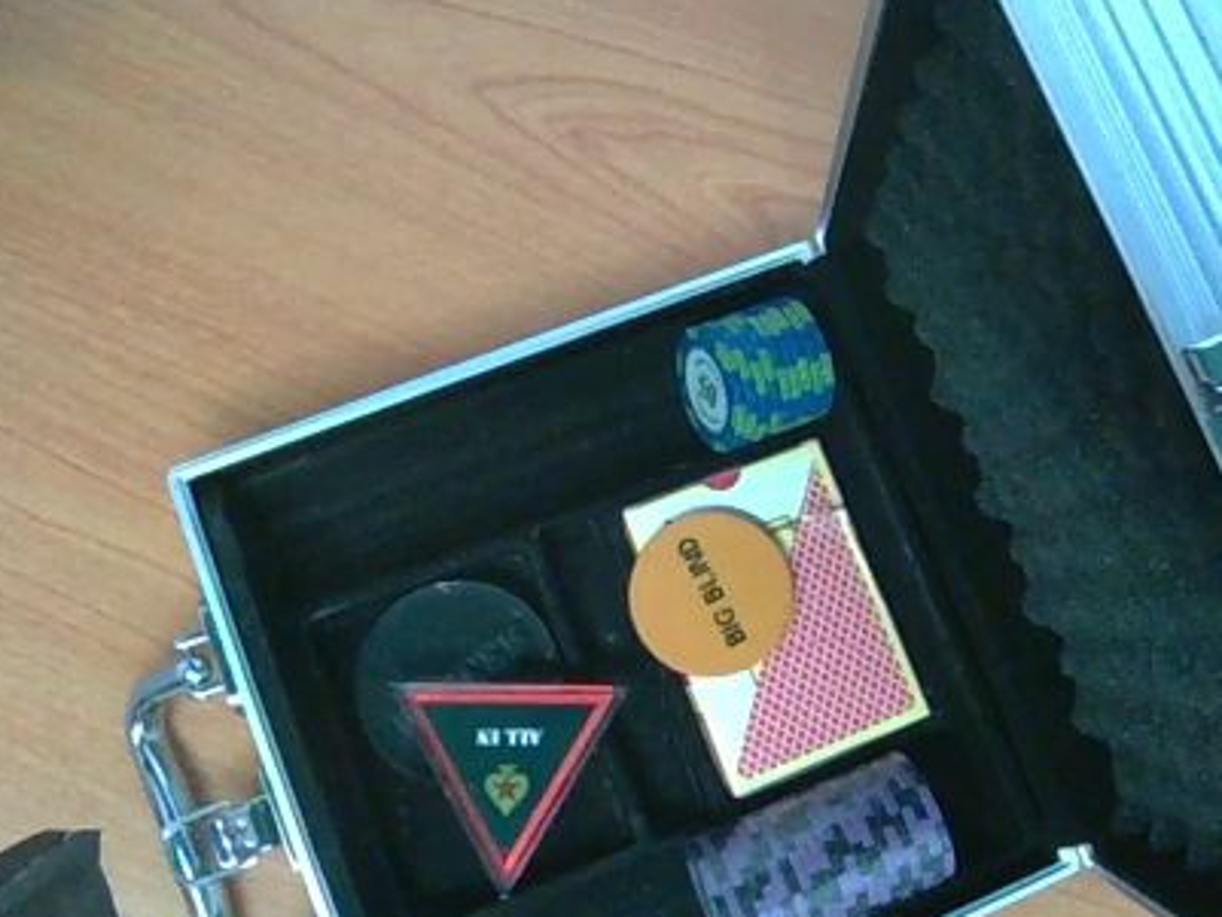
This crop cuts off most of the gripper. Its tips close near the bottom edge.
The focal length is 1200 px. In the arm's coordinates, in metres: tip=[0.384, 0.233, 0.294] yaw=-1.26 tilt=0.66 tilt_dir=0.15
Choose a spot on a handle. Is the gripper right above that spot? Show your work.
Handle: pixel (211, 842)
Spot straight below the gripper: (571, 766)
Gap right in the image: about -0.104 m
Gap up in the image: about -0.022 m
Image right, in the arm's axes = (cos(yaw), sin(yaw)) = (cos(-1.26), sin(-1.26)) = (0.306, -0.952)
Image up, in the arm's axes = (-sin(yaw), cos(yaw)) = (0.952, 0.306)
Move = gap right * image right + gap up * image up = -0.104 * (0.306, -0.952) + (-0.022) * (0.952, 0.306) = (-0.053, 0.092) m
Target = tip + move = (0.384, 0.233) + (-0.053, 0.092) = (0.331, 0.325) m
Length of the move = sqrt((-0.053)^2 + 0.092^2) = 0.106 m
Lined up (within 0.02 m)? 0.106 >= 0.02, so no
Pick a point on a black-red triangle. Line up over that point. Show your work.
Black-red triangle: pixel (510, 747)
Spot straight below the gripper: (571, 766)
Gap right in the image: about -0.018 m
Gap up in the image: about 0.006 m
Image right, in the arm's axes = (cos(yaw), sin(yaw)) = (cos(-1.26), sin(-1.26)) = (0.306, -0.952)
Image up, in the arm's axes = (-sin(yaw), cos(yaw)) = (0.952, 0.306)
Move = gap right * image right + gap up * image up = -0.018 * (0.306, -0.952) + 0.006 * (0.952, 0.306) = (0.000, 0.019) m
Target = tip + move = (0.384, 0.233) + (0.000, 0.019) = (0.384, 0.252) m
Length of the move = sqrt(0.000^2 + 0.019^2) = 0.019 m
Lined up already (within 0.02 m)? 0.019 < 0.02, so yes
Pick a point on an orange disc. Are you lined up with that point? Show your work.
Orange disc: pixel (711, 589)
Spot straight below the gripper: (571, 766)
Gap right in the image: about 0.040 m
Gap up in the image: about 0.052 m
Image right, in the arm's axes = (cos(yaw), sin(yaw)) = (cos(-1.26), sin(-1.26)) = (0.306, -0.952)
Image up, in the arm's axes = (-sin(yaw), cos(yaw)) = (0.952, 0.306)
Move = gap right * image right + gap up * image up = 0.040 * (0.306, -0.952) + 0.052 * (0.952, 0.306) = (0.062, -0.022) m
Target = tip + move = (0.384, 0.233) + (0.062, -0.022) = (0.446, 0.211) m
Length of the move = sqrt(0.062^2 + (-0.022)^2) = 0.066 m
Lined up (within 0.02 m)? 0.066 >= 0.02, so no
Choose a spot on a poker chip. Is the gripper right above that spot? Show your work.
Poker chip: pixel (848, 848)
Spot straight below the gripper: (571, 766)
Gap right in the image: about 0.076 m
Gap up in the image: about -0.020 m
Image right, in the arm's axes = (cos(yaw), sin(yaw)) = (cos(-1.26), sin(-1.26)) = (0.306, -0.952)
Image up, in the arm's axes = (-sin(yaw), cos(yaw)) = (0.952, 0.306)
Move = gap right * image right + gap up * image up = 0.076 * (0.306, -0.952) + (-0.020) * (0.952, 0.306) = (0.004, -0.078) m
Target = tip + move = (0.384, 0.233) + (0.004, -0.078) = (0.388, 0.155) m
Length of the move = sqrt(0.004^2 + (-0.078)^2) = 0.078 m
Lined up (within 0.02 m)? 0.078 >= 0.02, so no
